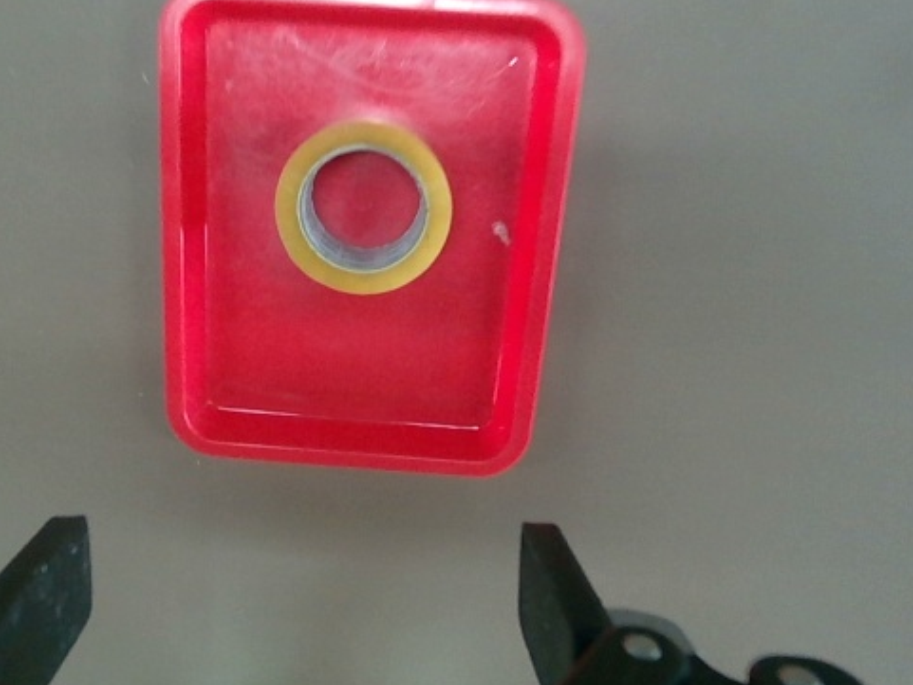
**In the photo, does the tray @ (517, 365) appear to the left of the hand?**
No.

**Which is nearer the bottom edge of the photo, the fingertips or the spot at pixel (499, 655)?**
The spot at pixel (499, 655).

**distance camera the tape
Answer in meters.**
0.516

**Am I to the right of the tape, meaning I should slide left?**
No.

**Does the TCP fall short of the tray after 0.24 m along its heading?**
Yes.

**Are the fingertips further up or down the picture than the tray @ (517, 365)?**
Down.

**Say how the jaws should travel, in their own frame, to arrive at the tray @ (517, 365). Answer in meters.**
right 0.126; down 0.048; forward 0.354

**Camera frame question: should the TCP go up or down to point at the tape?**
up

